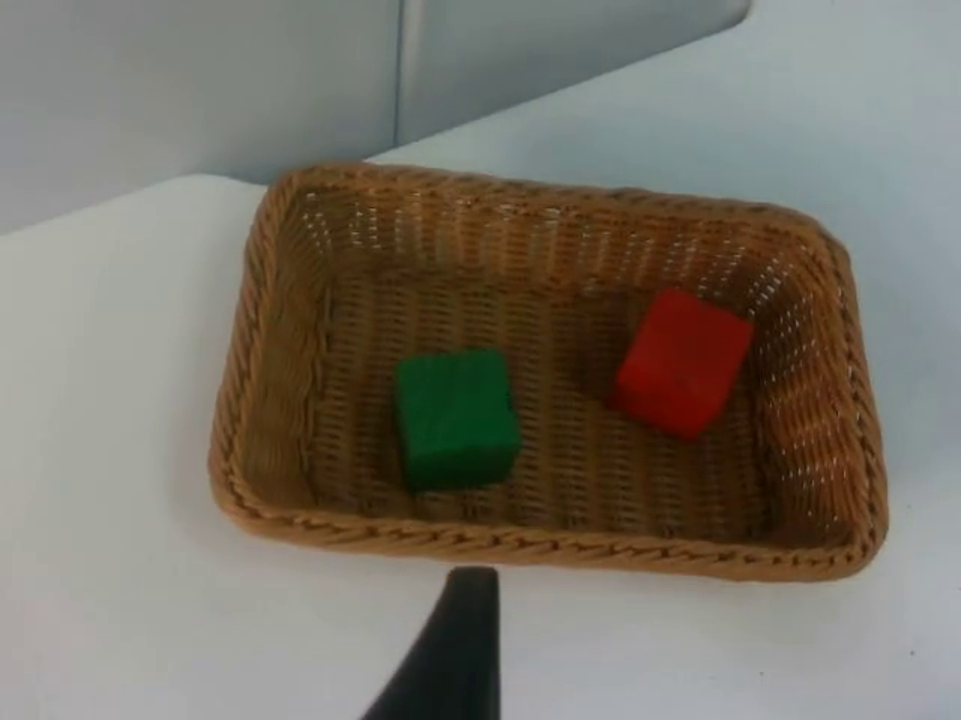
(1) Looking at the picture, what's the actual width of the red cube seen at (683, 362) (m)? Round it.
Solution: Looks like 0.05 metres.
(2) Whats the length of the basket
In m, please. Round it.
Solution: About 0.29 metres, I think.
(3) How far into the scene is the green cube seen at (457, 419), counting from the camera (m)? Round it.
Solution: About 0.40 metres.
